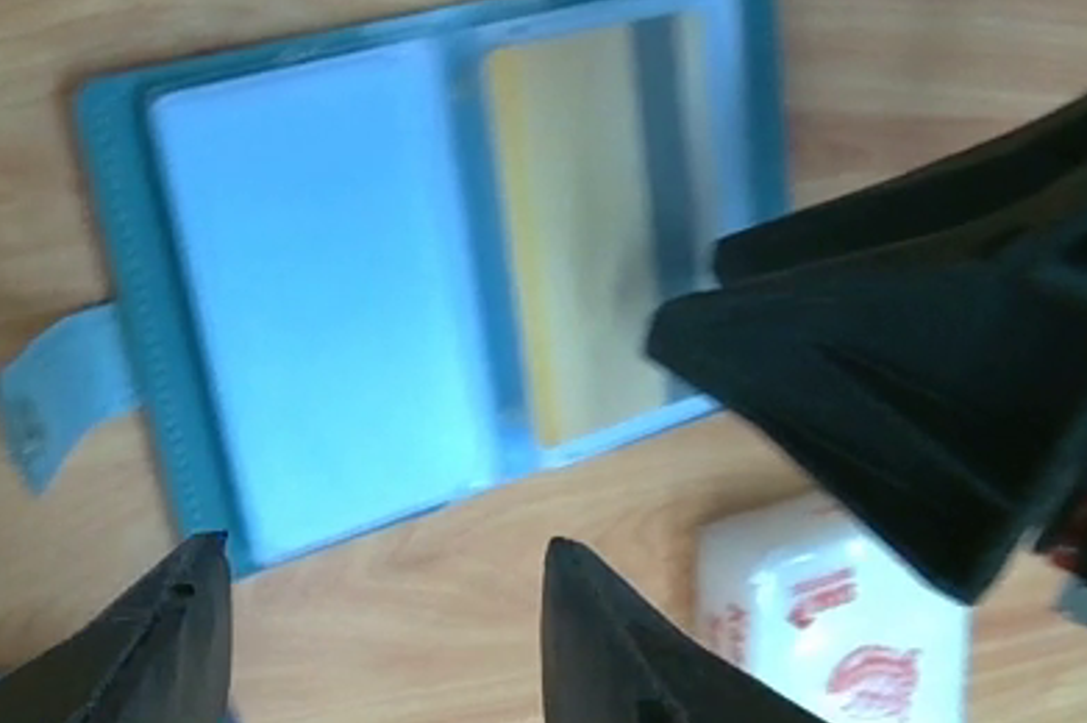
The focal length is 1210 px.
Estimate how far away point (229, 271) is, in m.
0.23
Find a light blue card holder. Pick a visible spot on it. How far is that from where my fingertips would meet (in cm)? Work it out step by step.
Where the fingertips would meet: pixel (382, 559), depth ≈ 14.9 cm
Light blue card holder: pixel (418, 196), depth ≈ 24.1 cm
Forward = object depth - fingertip depth = 24.1 - 14.9 = 9.2 cm
Right of the fingertips ≈ 0.6 cm
Down from the fingertips ≈ -6.2 cm
Distance = sqrt(forward^2 + right^2 + down^2) = sqrt(9.2^2 + 0.6^2 + (-6.2)^2) = 11.1 cm
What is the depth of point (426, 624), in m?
0.28
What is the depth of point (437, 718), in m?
0.29
